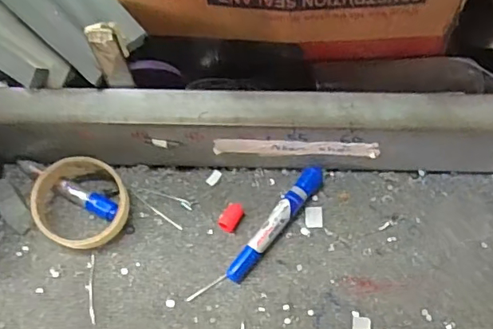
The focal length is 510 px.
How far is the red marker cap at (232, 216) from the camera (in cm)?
50.4
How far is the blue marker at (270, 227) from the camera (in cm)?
49.9
